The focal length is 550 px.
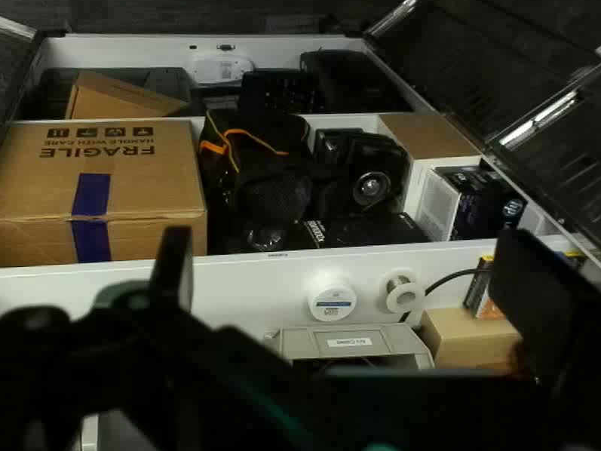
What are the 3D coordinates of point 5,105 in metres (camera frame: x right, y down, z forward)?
(-0.510, -0.207, 0.909)

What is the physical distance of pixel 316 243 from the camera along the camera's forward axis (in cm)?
87.9

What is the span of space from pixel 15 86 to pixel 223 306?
0.61 m

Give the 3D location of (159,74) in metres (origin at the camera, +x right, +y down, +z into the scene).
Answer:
(-0.358, -0.384, 1.371)

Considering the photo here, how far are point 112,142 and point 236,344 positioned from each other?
0.90 meters

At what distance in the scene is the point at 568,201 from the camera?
83.9 centimetres

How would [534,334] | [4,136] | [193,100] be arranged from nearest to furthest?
[534,334] < [4,136] < [193,100]

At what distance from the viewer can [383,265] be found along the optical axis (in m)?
0.77

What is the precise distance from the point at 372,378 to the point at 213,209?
0.81m

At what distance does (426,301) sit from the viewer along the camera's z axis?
2.714 ft

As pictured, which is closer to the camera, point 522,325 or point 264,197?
point 522,325

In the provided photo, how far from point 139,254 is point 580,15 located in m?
0.87

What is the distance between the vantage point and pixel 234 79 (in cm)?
142.8

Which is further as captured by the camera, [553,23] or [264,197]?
[553,23]

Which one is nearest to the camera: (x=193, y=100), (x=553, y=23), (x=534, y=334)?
(x=534, y=334)

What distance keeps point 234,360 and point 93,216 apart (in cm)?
71.3

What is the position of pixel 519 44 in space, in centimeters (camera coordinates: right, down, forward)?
(41.2, -34.6, 109.9)

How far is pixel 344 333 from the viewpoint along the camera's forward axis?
2.510ft

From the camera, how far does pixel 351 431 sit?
73mm

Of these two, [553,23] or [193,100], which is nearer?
[553,23]

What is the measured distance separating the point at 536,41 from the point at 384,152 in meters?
0.37

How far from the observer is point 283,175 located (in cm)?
88.6

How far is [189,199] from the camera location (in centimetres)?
80.2
